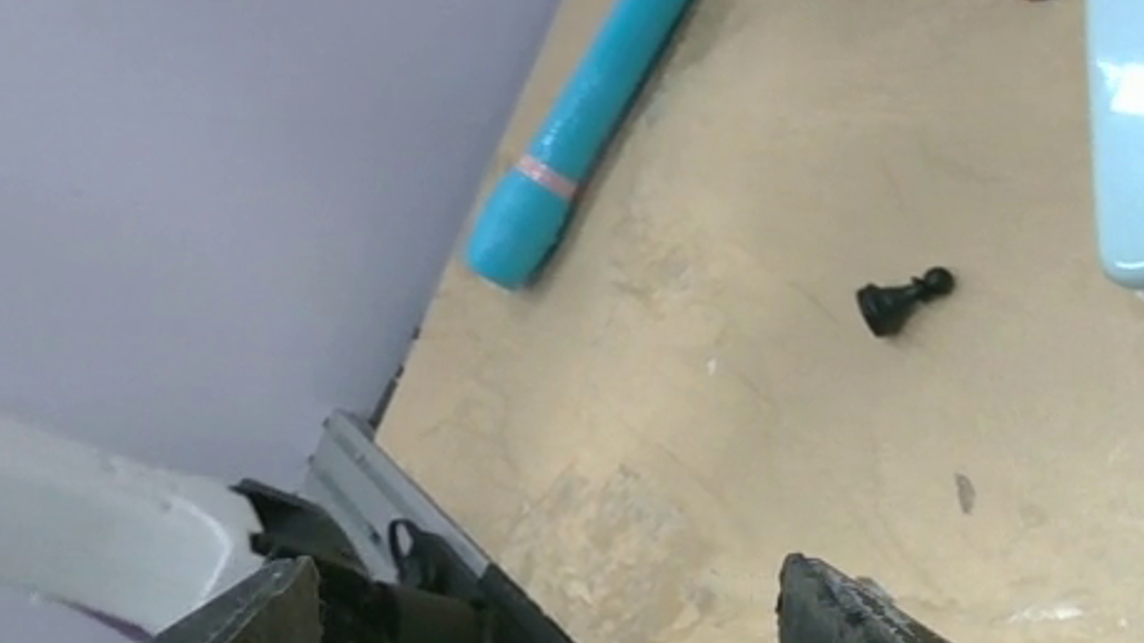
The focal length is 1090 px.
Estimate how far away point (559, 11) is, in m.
0.700
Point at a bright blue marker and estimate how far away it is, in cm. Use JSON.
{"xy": [519, 223], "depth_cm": 59.3}
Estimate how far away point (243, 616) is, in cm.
12.0
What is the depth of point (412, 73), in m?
0.729
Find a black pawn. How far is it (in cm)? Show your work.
Position in the image: (886, 300)
Edges: (863, 314), (950, 292)
Size in pixels = √((950 − 863)² + (314 − 292)²) = 90 px
Actual size ≈ 3.2 cm
Depth = focal length × actual size ÷ size in pixels = 1090 × 3.2 ÷ 90 = 38.8 cm
